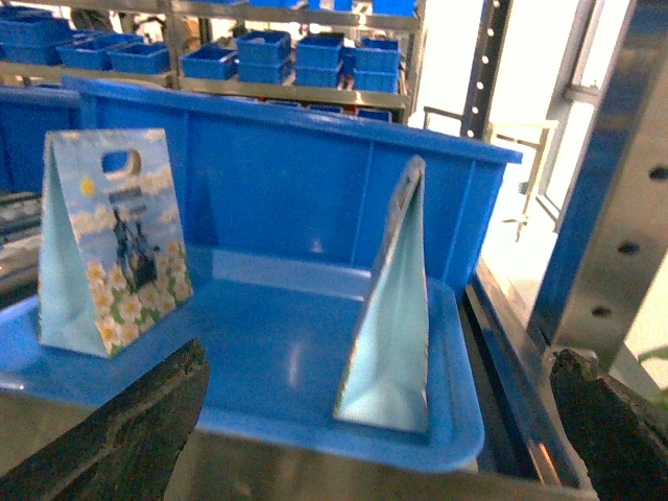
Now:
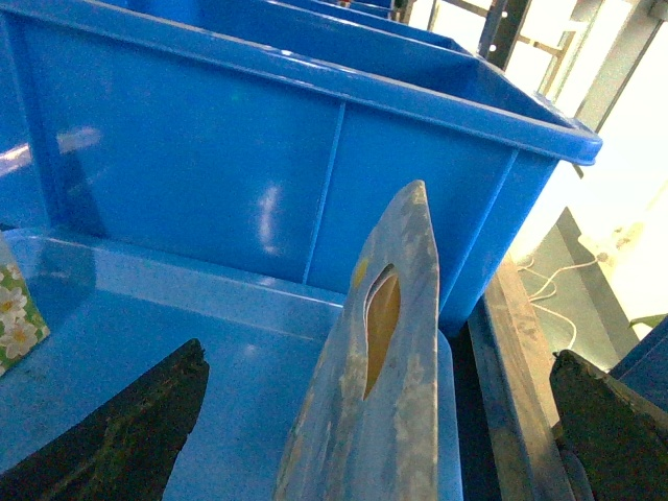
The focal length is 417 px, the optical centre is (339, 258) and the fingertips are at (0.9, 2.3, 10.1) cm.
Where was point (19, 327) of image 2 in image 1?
[182, 283]
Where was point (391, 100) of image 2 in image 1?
[399, 138]
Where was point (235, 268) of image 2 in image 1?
[306, 258]
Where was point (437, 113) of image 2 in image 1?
[426, 143]
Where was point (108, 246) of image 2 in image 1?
[221, 249]
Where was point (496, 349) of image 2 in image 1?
[487, 304]
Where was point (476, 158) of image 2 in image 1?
[452, 171]
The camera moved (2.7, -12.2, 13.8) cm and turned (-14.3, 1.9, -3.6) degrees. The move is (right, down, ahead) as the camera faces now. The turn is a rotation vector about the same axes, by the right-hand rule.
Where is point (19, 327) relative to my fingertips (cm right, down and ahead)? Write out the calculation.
Same point in image 1: (182, 283)
Lens distortion: small
With the camera's turn undone = (182, 283) rotated by (14.3, -1.9, 3.6) degrees = (165, 167)
Shift in y = 167 - 327 = -160 px
Pixels from centre = 167 - 258 = -91 px
Depth = (focal length · move down - pixels from centre · move ahead) / shift = (417 · (-12.2) - (-91) · 13.8) / (-160) = (-5087.4 - (-1255.8)) / (-160) = -3831.6 / (-160) = 23.9 cm
Right of the camera ≈ -18.5 cm
Down from the camera ≈ 4.0 cm
Offset = (right, down, depth) - fingertips = (-18.5, 4.0, 23.9) - (0.9, 2.3, 10.1) = (-19.4, 1.7, 13.8) cm
Would the fingertips close on that exact spot? no
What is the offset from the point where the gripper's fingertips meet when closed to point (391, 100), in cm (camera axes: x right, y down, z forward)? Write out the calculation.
Same point in image 1: (399, 138)
Lens distortion: small
With the camera's turn undone = (399, 138) rotated by (14.3, -1.9, 3.6) degrees = (402, 19)
Shift in y = 19 - 100 = -81 px
Pixels from centre = 19 - 258 = -239 px
Depth = (focal length · move down - pixels from centre · move ahead) / shift = (417 · (-12.2) - (-239) · 13.8) / (-81) = (-5087.4 - (-3298.2)) / (-81) = -1789.2 / (-81) = 22.1 cm
Right of the camera = (x - centre x) · depth / focal length = (391 - 339) · 22.1 / 417 = 2.8 cm
Down from the camera = (y - centre y) · depth / focal length = (100 - 258) · 22.1 / 417 = -8.4 cm
Offset = (right, down, depth) - fingertips = (2.8, -8.4, 22.1) - (0.9, 2.3, 10.1) = (1.9, -10.7, 12.0) cm
Would the fingertips close on that exact spot? no
